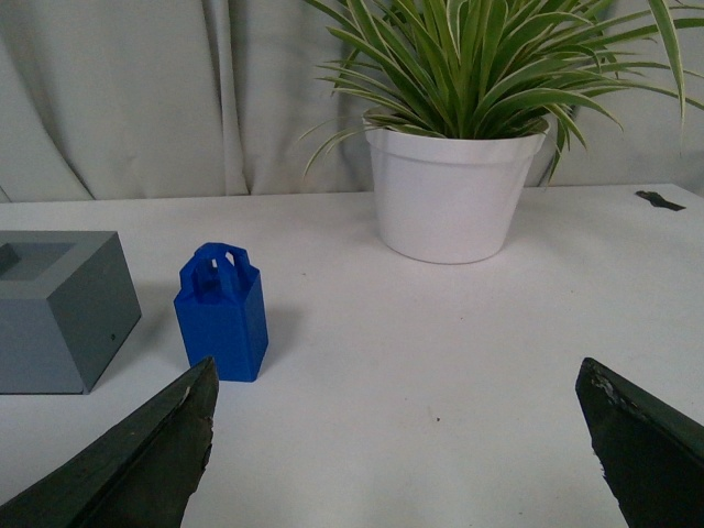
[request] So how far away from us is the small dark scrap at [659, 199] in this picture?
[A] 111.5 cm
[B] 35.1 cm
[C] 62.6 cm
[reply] C
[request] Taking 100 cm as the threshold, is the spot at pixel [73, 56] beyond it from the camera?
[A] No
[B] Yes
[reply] A
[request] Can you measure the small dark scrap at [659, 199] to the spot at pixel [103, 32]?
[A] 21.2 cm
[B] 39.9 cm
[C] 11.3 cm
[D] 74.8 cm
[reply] D
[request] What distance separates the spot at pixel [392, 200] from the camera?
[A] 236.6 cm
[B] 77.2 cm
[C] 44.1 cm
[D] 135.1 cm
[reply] C
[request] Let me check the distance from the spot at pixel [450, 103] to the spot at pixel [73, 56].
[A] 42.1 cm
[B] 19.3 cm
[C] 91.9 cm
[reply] A
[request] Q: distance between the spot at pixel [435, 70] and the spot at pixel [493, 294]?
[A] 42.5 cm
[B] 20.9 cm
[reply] B
